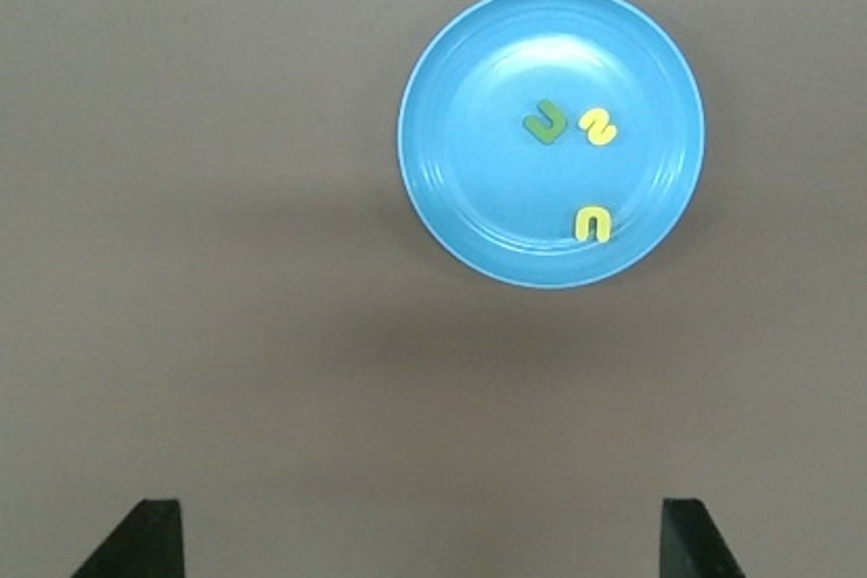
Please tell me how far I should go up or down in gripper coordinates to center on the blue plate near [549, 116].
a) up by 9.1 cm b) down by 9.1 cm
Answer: a) up by 9.1 cm
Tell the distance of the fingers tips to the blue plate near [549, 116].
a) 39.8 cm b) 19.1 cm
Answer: a) 39.8 cm
